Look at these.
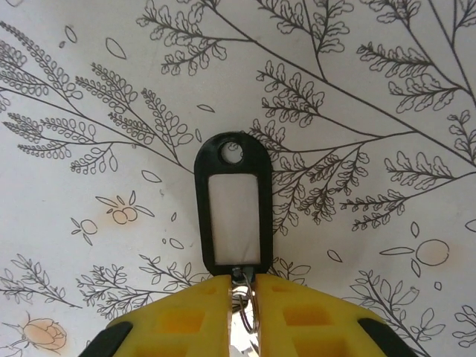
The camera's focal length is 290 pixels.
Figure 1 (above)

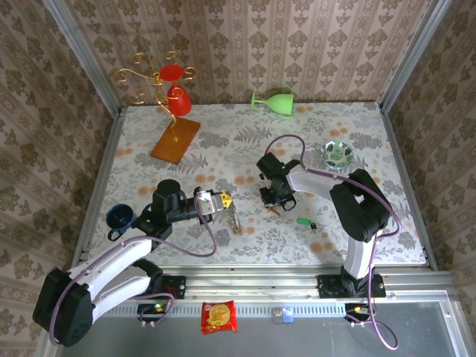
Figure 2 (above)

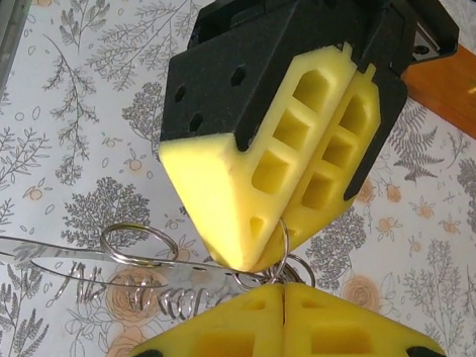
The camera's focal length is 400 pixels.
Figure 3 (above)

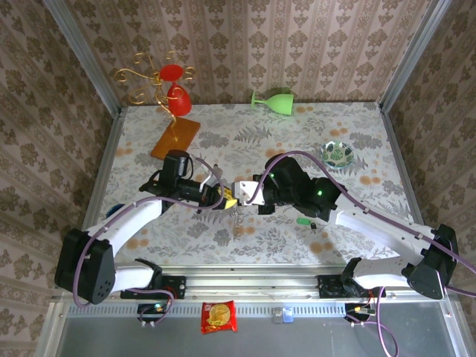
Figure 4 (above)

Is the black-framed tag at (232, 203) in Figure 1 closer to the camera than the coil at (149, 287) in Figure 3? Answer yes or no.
yes
